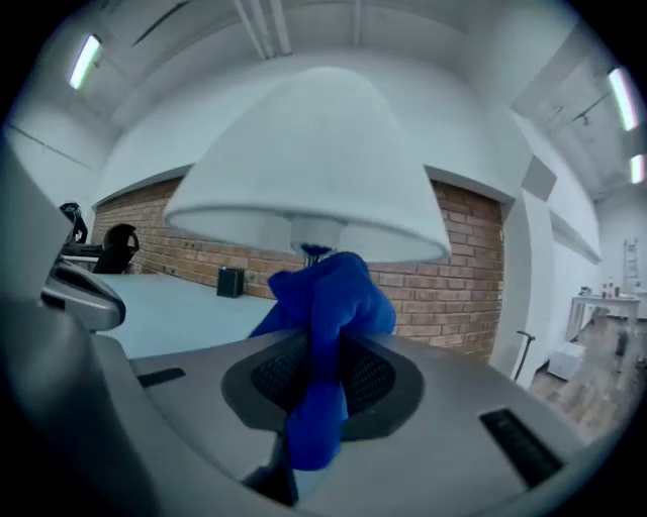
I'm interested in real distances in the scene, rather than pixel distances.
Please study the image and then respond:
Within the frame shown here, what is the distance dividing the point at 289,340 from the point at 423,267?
2.433 feet

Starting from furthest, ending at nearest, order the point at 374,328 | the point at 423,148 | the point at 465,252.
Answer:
1. the point at 465,252
2. the point at 423,148
3. the point at 374,328

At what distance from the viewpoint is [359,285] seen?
10.6 cm

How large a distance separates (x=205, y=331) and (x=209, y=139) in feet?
3.382

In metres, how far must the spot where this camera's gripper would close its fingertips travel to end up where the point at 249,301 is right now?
0.596

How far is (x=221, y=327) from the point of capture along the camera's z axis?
0.325m

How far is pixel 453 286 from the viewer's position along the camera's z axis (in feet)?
2.051

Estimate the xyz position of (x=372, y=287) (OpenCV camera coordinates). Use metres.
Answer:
(0.035, 0.024, 0.108)

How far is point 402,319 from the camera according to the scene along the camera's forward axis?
0.630m

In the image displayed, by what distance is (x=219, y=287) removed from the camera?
57.3 centimetres

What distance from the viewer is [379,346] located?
0.073 metres

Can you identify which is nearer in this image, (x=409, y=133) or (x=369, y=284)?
(x=369, y=284)

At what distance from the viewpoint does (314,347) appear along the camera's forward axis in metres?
0.095

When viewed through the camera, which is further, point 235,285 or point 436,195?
point 436,195

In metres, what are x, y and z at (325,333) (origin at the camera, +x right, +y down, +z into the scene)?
(0.000, 0.053, 0.095)

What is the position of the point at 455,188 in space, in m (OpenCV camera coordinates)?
(0.733, -0.371, 0.665)

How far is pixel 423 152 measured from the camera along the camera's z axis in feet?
1.834

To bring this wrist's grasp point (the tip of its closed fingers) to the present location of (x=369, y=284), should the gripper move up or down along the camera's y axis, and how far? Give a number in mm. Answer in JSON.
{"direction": "up", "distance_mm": 31}

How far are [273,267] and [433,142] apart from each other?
1.000m

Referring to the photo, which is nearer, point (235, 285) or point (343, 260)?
point (343, 260)

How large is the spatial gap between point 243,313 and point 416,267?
0.733 metres

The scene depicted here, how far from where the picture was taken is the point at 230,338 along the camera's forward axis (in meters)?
0.286

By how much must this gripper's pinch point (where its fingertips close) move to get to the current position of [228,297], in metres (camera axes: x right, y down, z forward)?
(-0.402, 0.132, 0.469)

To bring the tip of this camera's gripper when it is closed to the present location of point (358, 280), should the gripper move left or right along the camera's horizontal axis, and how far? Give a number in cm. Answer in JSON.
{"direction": "right", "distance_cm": 3.1}

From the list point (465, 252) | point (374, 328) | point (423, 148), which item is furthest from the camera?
point (465, 252)

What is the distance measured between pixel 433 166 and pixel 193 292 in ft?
3.994

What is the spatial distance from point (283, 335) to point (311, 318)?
2.4 centimetres
